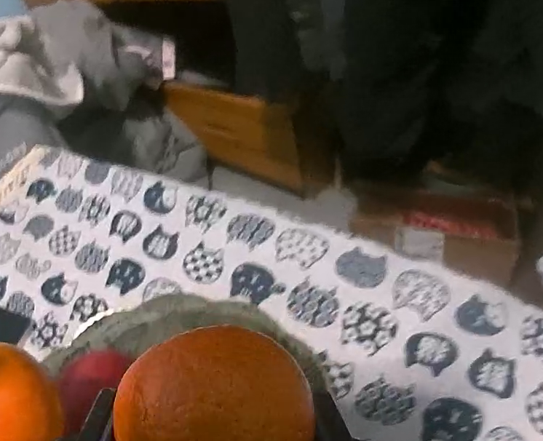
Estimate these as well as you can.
the surface at <343, 324> distance from the surface at <287, 145>	54.5 centimetres
the surface at <485, 412> distance from the surface at <295, 245>	19.8 centimetres
the surface at <280, 418> distance from the surface at <479, 83>	53.2 centimetres
estimated depth of the surface at <280, 418>	8.5 centimetres
